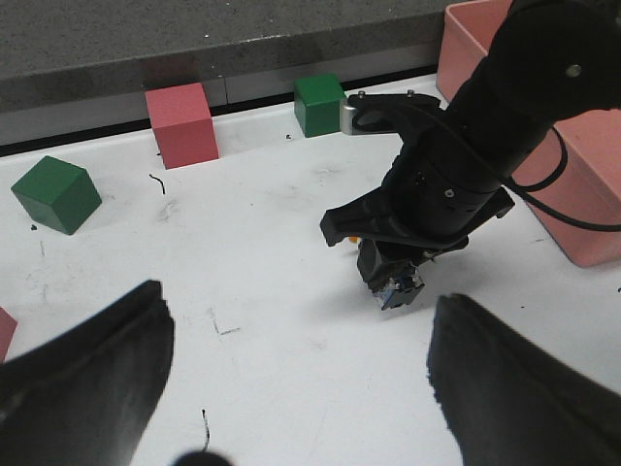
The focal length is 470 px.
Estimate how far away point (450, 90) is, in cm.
57.3
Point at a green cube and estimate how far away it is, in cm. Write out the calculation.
Location: (56, 193)
Endpoints: (33, 218), (83, 169)
Size in the image = √((83 − 33)² + (218 − 169)²) = 70 px
True size ≈ 6.9 cm
Depth = focal length × true size ÷ size in the image = 470 × 6.9 ÷ 70 = 46.3 cm
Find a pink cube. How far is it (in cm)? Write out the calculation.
Location: (179, 114)
Endpoints: (174, 86), (190, 163)
Size in the image = √((190 − 174)² + (163 − 86)²) = 79 px
True size ≈ 8.1 cm
Depth = focal length × true size ÷ size in the image = 470 × 8.1 ÷ 79 = 48.2 cm
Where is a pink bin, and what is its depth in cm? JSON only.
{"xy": [587, 191], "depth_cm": 40.4}
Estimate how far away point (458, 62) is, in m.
0.541
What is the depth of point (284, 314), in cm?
41.0
